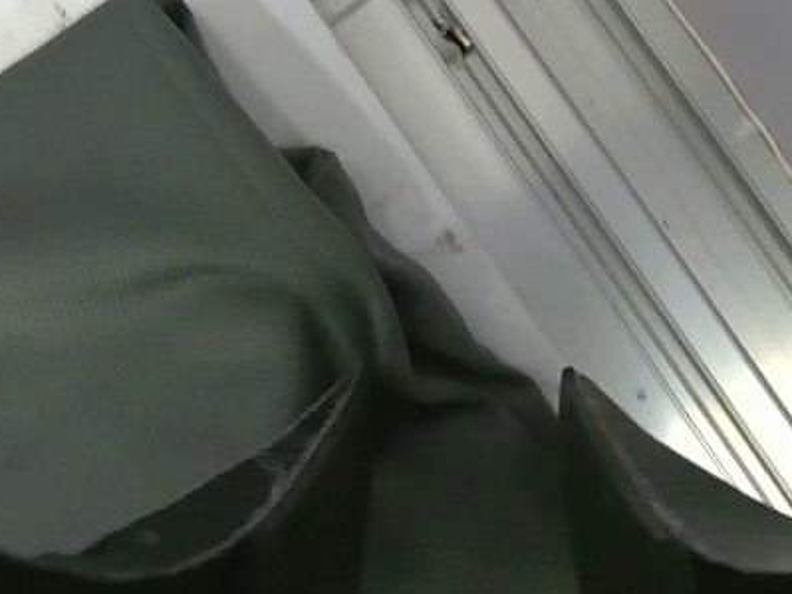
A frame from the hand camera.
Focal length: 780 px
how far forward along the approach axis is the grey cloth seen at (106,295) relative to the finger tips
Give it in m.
0.015 metres or so.
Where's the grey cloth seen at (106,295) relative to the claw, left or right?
Left, that's it.
